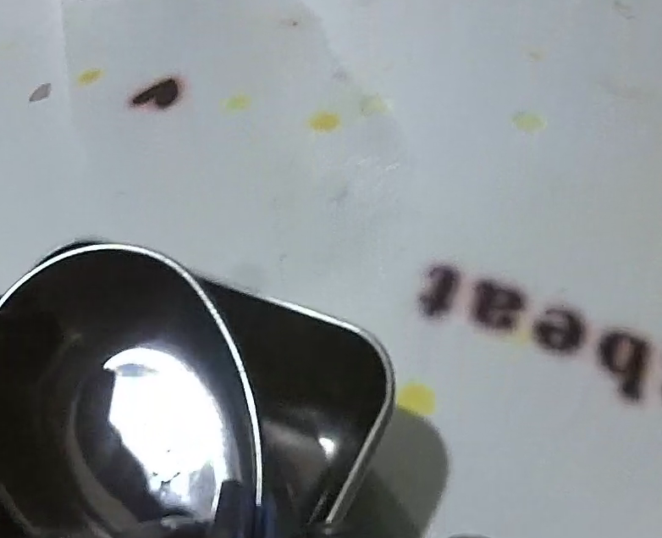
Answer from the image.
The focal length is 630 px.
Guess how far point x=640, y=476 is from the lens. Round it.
about 19 centimeters
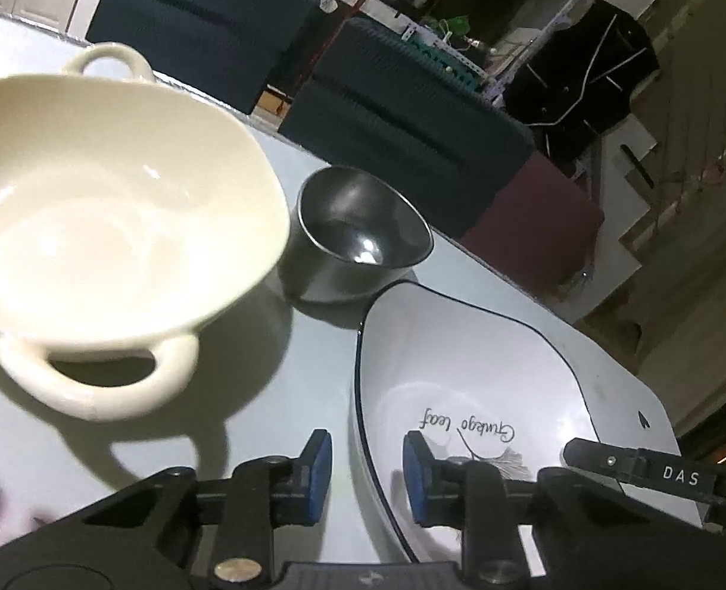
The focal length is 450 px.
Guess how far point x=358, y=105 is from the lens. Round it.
about 68 centimeters
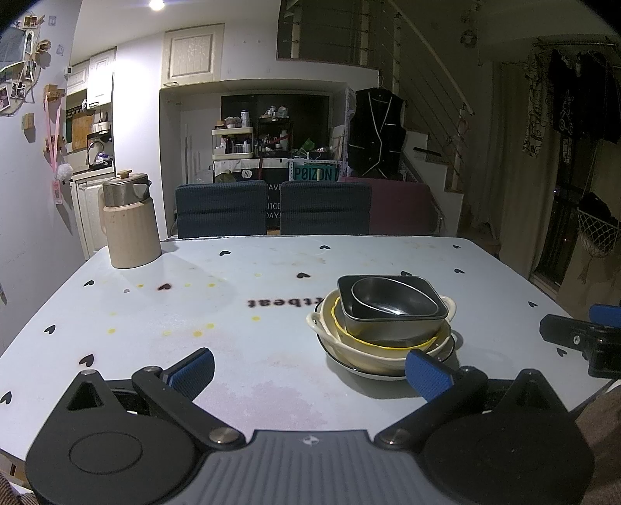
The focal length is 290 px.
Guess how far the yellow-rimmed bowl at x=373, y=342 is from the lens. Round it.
about 34 centimeters
